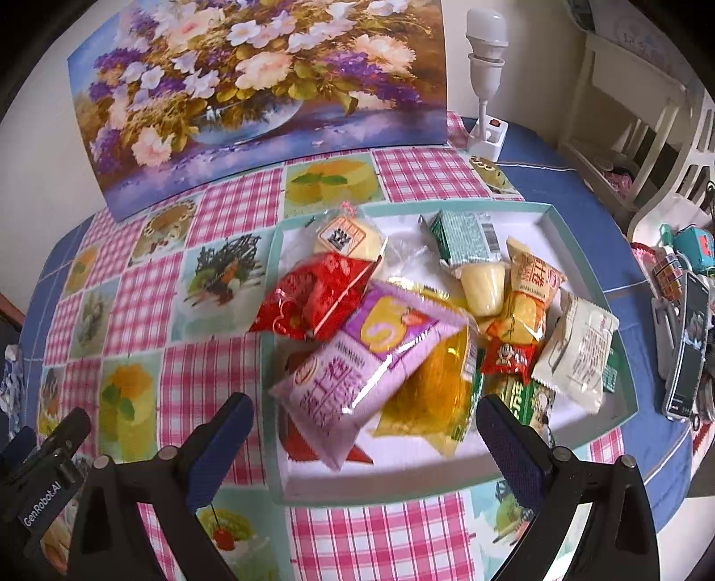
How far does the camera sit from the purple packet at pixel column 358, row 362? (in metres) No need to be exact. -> 0.13 m
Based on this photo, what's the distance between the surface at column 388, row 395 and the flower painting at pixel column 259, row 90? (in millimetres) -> 382 mm
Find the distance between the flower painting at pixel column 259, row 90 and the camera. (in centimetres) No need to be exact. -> 25 cm
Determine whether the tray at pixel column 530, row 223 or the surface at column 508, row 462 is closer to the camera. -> the surface at column 508, row 462
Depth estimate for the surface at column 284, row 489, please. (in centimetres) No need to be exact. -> 16 cm
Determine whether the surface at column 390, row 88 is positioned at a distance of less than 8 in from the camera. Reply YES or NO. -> NO
